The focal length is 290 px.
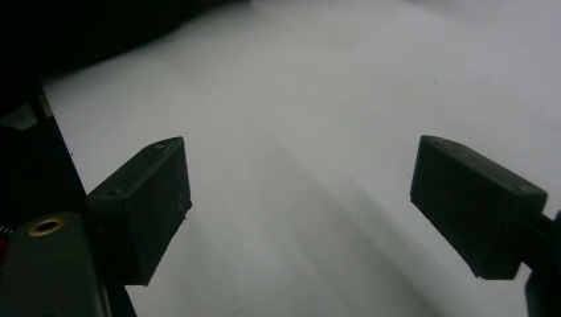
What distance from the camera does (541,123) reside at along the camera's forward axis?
5.06 inches

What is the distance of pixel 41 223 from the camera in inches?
2.48

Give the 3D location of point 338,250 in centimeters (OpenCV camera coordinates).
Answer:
(2.5, 3.9, 12.2)

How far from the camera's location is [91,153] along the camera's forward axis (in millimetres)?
180

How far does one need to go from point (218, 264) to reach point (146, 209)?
0.07 metres

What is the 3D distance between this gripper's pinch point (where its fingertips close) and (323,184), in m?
0.03

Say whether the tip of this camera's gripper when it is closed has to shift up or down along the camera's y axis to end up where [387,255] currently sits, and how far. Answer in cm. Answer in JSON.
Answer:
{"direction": "down", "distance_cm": 3.1}

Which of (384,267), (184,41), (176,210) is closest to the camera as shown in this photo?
(176,210)

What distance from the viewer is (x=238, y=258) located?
12.9cm

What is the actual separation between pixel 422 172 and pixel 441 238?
3.9 centimetres

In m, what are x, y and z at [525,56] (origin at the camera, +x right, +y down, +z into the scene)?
(0.127, -0.053, 0.147)

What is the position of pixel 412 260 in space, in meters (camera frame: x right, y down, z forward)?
(0.053, 0.040, 0.113)

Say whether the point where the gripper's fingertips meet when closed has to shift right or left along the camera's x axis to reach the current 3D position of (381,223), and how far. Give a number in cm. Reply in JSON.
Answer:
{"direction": "right", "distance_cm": 3.5}

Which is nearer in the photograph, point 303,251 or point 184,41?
point 303,251

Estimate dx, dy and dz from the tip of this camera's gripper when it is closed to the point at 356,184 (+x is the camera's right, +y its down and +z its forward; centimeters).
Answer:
(2.7, 0.3, 2.2)

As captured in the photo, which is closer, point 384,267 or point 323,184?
point 384,267

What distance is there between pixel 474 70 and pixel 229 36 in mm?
157

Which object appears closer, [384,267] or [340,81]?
[384,267]

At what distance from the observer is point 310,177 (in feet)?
0.46

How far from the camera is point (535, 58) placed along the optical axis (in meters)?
0.14

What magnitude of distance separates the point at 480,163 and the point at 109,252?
9.8cm

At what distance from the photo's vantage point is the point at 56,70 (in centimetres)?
23.4

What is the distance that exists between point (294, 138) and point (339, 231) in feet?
0.18

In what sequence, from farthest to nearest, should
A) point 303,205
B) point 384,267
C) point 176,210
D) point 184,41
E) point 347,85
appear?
1. point 184,41
2. point 347,85
3. point 303,205
4. point 384,267
5. point 176,210

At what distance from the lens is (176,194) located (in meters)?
0.09

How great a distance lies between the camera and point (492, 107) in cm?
13.8

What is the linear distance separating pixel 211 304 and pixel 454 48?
0.18 meters
